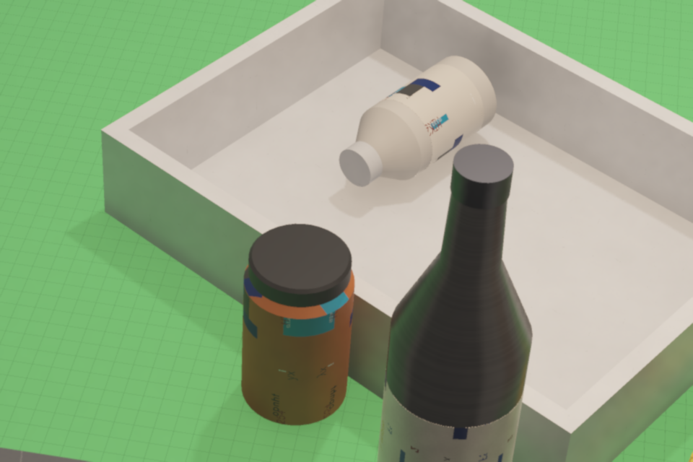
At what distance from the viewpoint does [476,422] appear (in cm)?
98.6

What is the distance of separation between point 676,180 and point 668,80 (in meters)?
0.17

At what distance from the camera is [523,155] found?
4.572ft

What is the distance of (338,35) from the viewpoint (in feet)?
4.68

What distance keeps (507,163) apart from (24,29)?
0.67 metres

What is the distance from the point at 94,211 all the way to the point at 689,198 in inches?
16.79

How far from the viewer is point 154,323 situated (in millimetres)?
1245

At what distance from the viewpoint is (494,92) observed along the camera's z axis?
4.520 ft

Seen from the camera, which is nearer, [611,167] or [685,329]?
[685,329]

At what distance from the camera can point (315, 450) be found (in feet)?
3.83

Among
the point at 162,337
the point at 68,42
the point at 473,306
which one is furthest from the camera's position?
the point at 68,42

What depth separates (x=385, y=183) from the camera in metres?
1.36

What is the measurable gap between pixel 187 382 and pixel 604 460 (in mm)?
272

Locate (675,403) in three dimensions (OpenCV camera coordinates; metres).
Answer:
(0.215, 0.112, 1.215)

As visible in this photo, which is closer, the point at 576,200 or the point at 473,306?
the point at 473,306

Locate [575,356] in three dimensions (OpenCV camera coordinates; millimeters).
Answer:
(153, 84, 1238)

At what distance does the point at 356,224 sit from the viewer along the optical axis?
1.32 m

